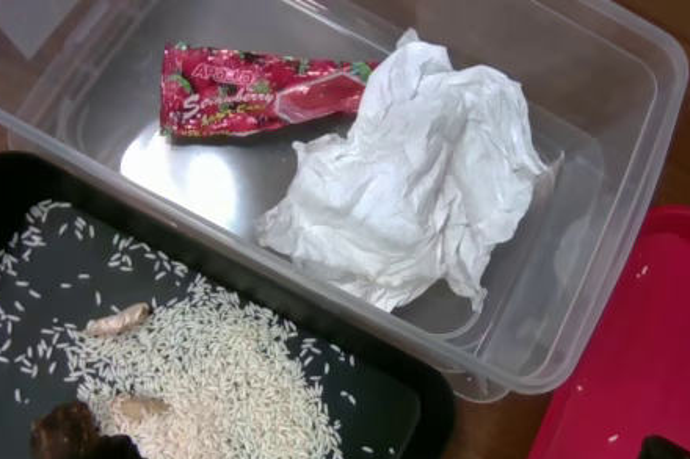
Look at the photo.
the red wrapper at (236,93) distance to camera:
0.302 meters
longest extent of the red wrapper at (236,93):
0.113 meters
the white tissue at (395,213) observed depth:
0.266 meters
the black tray at (399,417) distance from lens:
0.287 meters
